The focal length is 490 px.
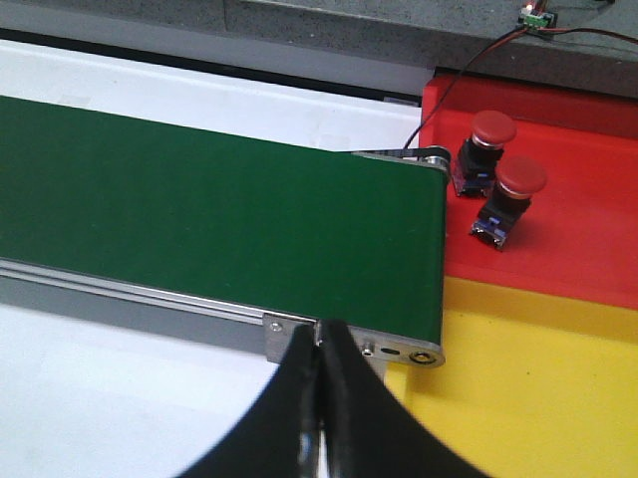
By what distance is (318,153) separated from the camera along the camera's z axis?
15.32 inches

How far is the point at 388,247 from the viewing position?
338 millimetres

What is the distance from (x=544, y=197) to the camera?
0.47m

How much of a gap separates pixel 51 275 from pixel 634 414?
1.325 ft

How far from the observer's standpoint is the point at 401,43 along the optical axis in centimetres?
48.1

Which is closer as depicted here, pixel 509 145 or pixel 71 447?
pixel 71 447

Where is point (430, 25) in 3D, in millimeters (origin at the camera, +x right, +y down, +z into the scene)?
(108, -191, 467)

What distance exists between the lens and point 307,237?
341 mm

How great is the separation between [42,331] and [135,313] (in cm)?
6.5

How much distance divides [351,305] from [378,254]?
1.75 inches

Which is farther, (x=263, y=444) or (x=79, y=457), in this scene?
(x=79, y=457)

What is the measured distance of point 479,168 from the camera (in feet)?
1.42

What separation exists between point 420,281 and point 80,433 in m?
0.24

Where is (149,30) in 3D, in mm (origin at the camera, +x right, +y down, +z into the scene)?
(-184, -218, 546)

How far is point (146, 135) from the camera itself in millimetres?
393

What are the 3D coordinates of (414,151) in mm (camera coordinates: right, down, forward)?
(80, -62, 402)

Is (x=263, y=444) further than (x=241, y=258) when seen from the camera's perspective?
No

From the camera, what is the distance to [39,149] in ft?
1.24

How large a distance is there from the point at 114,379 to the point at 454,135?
388 mm

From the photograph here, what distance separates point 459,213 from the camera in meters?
0.45

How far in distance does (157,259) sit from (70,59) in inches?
14.50

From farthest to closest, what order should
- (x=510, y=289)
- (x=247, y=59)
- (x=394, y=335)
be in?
1. (x=247, y=59)
2. (x=510, y=289)
3. (x=394, y=335)

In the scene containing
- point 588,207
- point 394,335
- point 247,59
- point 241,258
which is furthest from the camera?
point 247,59
